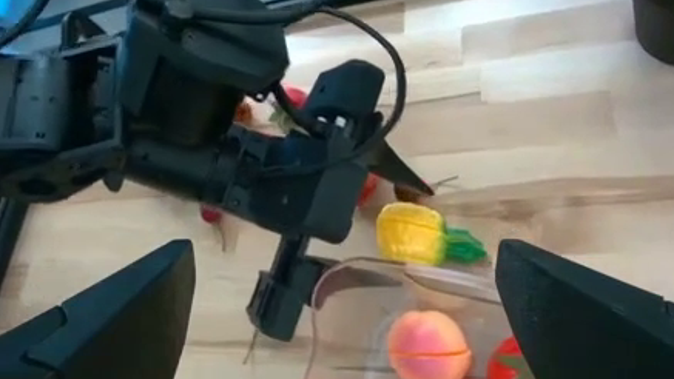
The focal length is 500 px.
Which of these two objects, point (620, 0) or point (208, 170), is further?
point (620, 0)

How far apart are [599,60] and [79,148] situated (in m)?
0.390

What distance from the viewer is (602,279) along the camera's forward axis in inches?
3.46

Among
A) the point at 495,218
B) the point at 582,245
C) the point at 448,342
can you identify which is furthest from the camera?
the point at 495,218

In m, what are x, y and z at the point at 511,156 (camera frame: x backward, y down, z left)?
(-0.407, -0.027, -0.139)

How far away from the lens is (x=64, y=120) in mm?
245

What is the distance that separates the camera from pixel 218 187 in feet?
0.950

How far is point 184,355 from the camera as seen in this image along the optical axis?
0.439 m

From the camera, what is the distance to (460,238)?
0.379 meters

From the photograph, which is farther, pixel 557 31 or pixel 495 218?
pixel 557 31

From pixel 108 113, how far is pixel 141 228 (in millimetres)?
290

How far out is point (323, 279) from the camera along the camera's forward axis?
31.7 cm

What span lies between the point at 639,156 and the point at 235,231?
337mm

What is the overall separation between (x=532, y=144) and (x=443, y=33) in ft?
0.469

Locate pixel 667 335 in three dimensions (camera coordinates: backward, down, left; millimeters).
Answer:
(-69, 19, -44)

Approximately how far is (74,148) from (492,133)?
0.314m

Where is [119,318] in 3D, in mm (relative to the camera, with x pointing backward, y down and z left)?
(-69, 18, 30)

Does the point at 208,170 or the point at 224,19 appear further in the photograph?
the point at 208,170

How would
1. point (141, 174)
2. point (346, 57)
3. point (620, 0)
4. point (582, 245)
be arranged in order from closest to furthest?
point (141, 174)
point (582, 245)
point (620, 0)
point (346, 57)

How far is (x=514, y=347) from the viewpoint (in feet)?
1.034

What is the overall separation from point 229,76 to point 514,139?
26.9 cm

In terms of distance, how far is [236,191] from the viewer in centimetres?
29.2

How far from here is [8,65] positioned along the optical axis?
247 mm
